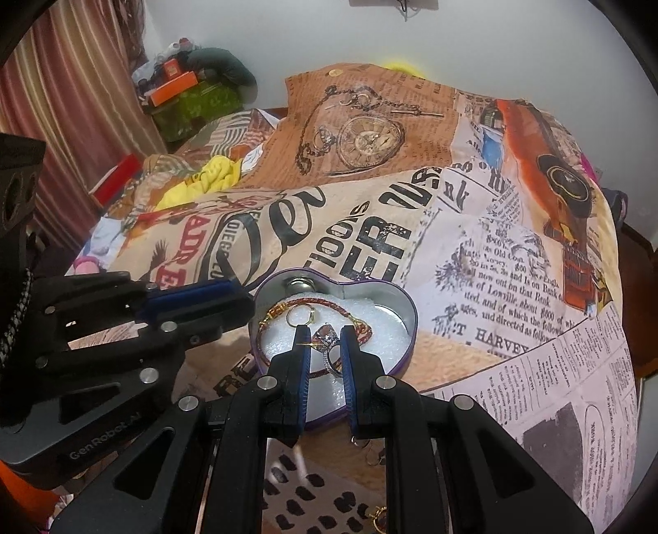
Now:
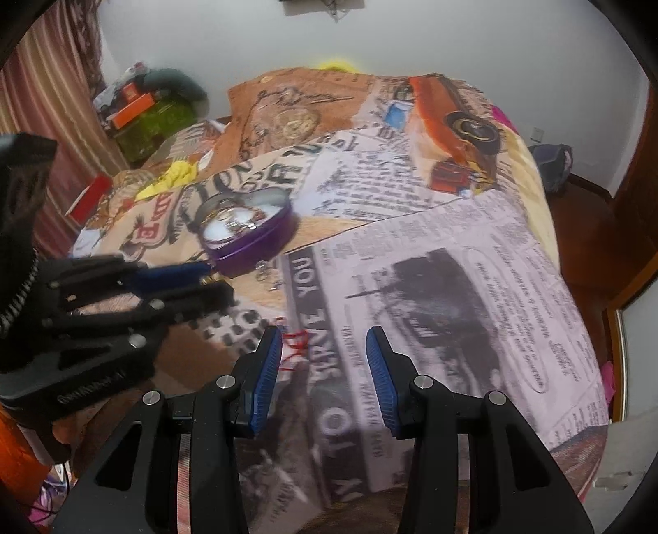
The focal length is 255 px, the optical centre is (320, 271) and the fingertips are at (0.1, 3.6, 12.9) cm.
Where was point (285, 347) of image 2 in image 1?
out of view
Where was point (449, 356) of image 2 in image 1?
out of view
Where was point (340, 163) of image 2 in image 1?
[464, 235]
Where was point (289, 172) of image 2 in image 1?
[392, 234]
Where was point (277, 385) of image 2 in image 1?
out of view
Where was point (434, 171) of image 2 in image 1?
[566, 271]
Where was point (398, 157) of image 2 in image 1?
[528, 239]
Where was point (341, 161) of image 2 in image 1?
[465, 231]
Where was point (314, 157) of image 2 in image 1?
[429, 216]
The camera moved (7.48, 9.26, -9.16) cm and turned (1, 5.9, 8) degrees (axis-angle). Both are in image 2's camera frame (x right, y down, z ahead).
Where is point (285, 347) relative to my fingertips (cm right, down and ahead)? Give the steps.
Same point in image 1: out of view, so can't triangulate
Depth ≈ 16.6 cm
Right of the camera ≈ -2.4 cm
Down from the camera ≈ 5.2 cm
Offset = (right, down, depth) − fingertips = (-2.4, 5.2, 16.6) − (0.1, 3.6, 12.9) = (-2.5, 1.6, 3.7) cm
Between the fingers? no
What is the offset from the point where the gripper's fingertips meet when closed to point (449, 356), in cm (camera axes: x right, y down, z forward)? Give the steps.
Same point in image 1: out of view, so can't triangulate
Depth ≈ 13.6 cm
Right of the camera ≈ 7.9 cm
Down from the camera ≈ 5.3 cm
Offset = (right, down, depth) − fingertips = (7.9, 5.3, 13.6) − (0.1, 3.6, 12.9) = (7.8, 1.7, 0.7) cm
Between the fingers? no
